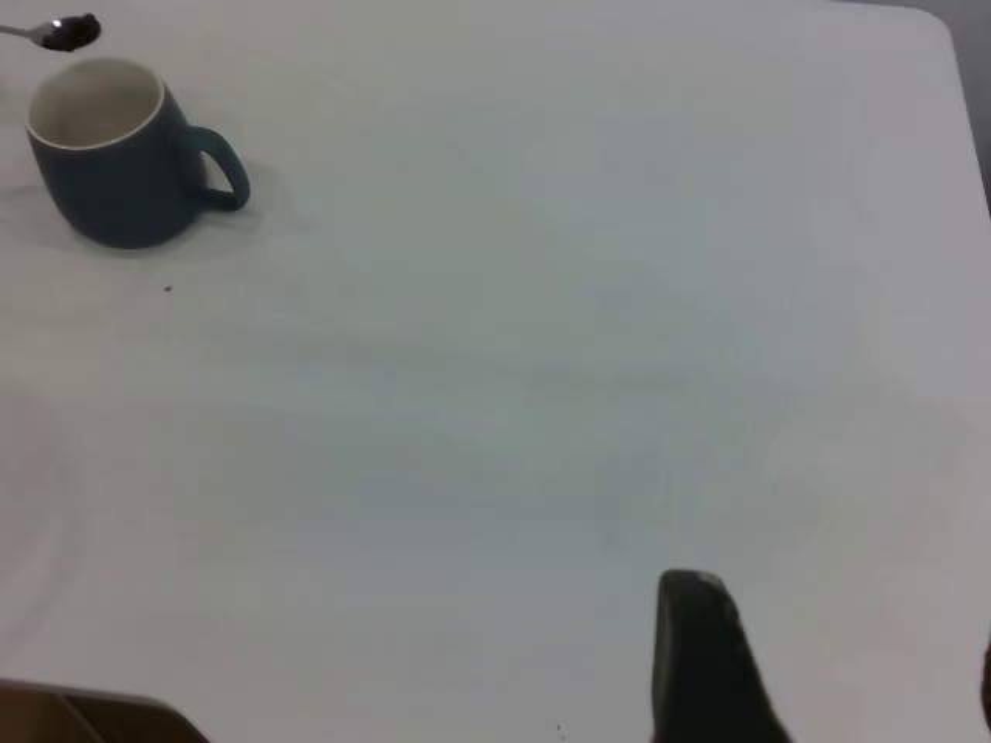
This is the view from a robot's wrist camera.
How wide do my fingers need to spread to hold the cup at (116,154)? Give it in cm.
9.0 cm
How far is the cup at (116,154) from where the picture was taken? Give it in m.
0.540 m
